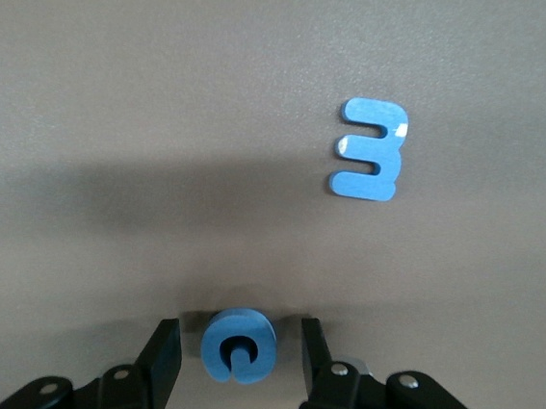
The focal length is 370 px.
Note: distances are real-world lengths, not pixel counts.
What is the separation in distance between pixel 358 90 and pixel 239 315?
0.321 ft

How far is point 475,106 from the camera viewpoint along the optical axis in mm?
141

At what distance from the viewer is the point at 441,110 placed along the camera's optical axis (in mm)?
142

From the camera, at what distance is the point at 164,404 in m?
0.132

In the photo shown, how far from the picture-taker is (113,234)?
0.151 metres

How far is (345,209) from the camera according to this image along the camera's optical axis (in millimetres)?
149

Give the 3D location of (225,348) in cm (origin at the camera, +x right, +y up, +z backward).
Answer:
(-1.9, -5.9, -15.3)

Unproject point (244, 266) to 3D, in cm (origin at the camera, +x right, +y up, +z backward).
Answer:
(-1.2, -2.5, -15.3)

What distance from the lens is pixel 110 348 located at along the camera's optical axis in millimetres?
160

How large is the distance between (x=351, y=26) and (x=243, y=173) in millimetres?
68

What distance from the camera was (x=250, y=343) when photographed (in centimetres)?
15.3

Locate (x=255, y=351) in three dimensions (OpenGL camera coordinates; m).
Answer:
(-0.007, -0.060, -0.152)

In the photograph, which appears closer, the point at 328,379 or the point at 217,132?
the point at 328,379

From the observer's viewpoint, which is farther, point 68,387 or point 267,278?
point 267,278

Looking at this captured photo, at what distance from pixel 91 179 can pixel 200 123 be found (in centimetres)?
5.0

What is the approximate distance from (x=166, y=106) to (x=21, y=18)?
0.063 m

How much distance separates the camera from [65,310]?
0.157 meters

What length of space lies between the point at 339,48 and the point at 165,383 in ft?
0.454

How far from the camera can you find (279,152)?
14.5cm

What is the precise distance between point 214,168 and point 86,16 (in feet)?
0.243
